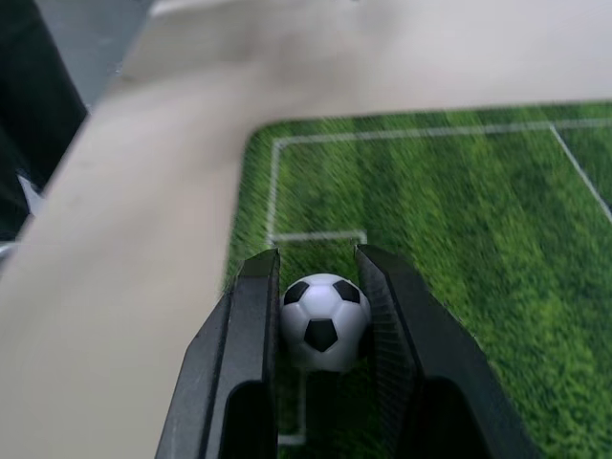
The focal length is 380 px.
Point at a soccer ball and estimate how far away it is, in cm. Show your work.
Location: (324, 320)
Edge pixels: (325, 273), (325, 369)
Size in the image = 369 - 273 = 96 px
Real size ≈ 2.1 cm
Distance from the camera = focal length · real size / size in the image = 380 · 2.1 / 96 = 8.3 cm
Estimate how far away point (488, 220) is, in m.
0.12
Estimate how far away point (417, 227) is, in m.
0.12
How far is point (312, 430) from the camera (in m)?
0.08
